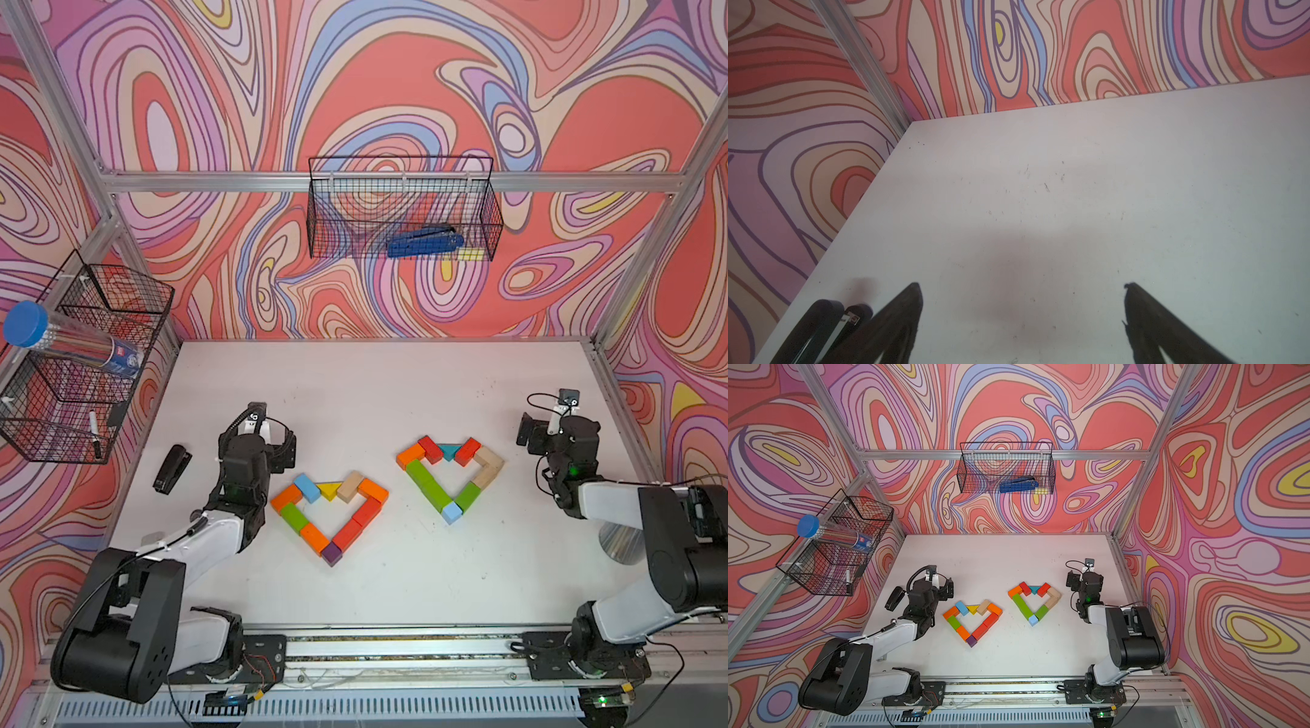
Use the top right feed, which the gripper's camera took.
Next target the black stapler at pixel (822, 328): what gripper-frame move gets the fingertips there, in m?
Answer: left: 0.176; down: 0.105; forward: 0.043
